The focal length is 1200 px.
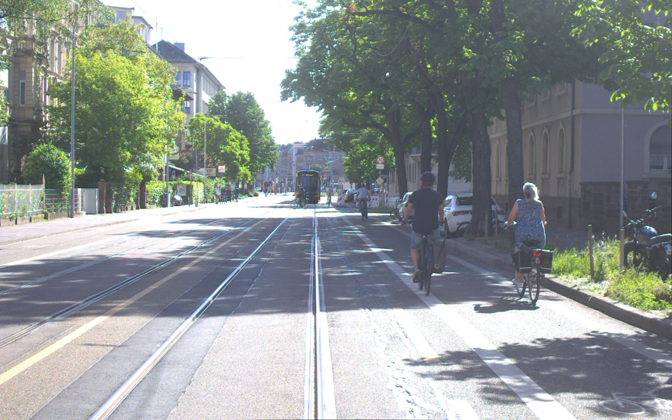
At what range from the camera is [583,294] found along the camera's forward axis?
18046 mm

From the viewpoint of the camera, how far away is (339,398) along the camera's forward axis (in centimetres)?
901

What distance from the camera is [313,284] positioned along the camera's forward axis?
1926 centimetres

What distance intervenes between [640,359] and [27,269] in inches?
531

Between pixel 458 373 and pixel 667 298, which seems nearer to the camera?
pixel 458 373

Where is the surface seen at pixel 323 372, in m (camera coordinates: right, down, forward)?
(-0.09, 1.43, 10.33)

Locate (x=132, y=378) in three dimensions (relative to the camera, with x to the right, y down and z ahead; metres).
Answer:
(-1.64, 1.40, 9.78)

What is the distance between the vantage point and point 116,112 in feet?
215

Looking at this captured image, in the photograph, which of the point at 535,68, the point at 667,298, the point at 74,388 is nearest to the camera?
the point at 74,388

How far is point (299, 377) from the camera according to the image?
9782 millimetres

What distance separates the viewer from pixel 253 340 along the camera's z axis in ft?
39.8

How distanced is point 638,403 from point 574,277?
11528 mm

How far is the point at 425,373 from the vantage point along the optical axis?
1013cm

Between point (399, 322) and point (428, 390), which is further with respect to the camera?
point (399, 322)

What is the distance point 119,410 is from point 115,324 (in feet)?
16.7

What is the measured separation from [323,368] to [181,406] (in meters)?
2.24

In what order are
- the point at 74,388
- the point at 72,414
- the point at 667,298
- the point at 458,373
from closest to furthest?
the point at 72,414, the point at 74,388, the point at 458,373, the point at 667,298

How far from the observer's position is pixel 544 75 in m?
32.9

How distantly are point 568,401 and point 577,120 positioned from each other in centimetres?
3507

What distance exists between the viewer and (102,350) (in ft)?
36.4

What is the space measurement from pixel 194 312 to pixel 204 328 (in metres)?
1.57

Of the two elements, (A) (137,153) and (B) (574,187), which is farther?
(A) (137,153)

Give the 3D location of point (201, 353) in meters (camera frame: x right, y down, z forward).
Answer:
(-1.21, 1.35, 11.01)
